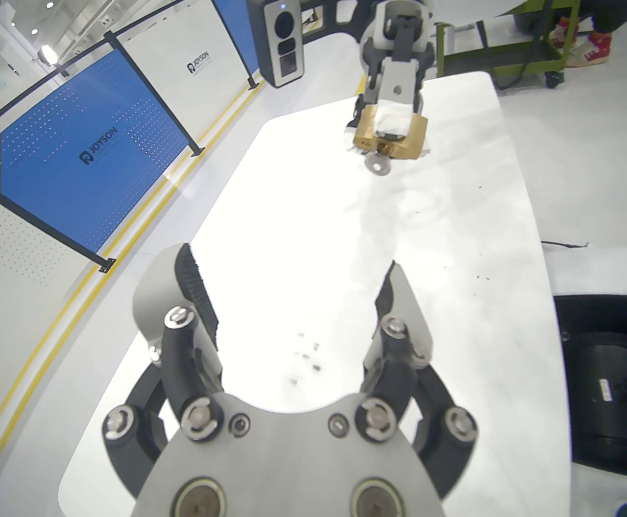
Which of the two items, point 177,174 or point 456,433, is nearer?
point 456,433

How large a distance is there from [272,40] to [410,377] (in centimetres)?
23.9

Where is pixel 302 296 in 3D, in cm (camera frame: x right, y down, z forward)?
(0.9, 5.1, 33.8)

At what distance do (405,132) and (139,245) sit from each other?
214.4cm

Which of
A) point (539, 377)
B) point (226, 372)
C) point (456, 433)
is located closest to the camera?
point (456, 433)

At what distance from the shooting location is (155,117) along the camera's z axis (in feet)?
6.630

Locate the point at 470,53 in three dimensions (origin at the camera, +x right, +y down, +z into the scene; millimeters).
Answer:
(1101, -1311, 1344)

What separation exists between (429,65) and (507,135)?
34.0 cm

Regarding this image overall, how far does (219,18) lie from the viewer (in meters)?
2.414

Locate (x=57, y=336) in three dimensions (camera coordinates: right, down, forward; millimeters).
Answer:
(-1684, 532, 1532)

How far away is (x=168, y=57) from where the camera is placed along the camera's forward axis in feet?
6.680

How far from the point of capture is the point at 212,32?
236.9 cm

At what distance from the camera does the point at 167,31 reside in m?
1.972

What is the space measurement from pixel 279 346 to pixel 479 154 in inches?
16.92

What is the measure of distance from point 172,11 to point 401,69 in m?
3.117

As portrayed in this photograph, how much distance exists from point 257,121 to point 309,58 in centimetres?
152.9

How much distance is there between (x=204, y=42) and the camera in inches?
91.06

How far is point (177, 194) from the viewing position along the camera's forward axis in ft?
6.769

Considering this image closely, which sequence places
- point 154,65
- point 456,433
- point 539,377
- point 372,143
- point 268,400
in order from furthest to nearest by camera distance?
point 154,65
point 268,400
point 539,377
point 372,143
point 456,433

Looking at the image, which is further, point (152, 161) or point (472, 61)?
point (152, 161)

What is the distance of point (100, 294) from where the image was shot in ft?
5.470

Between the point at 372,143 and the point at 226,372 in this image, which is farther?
the point at 226,372

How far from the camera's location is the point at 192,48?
222.0cm
